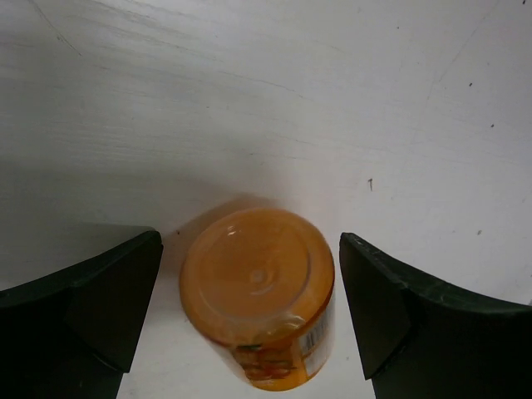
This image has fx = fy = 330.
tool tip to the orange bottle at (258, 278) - 2.3 centimetres
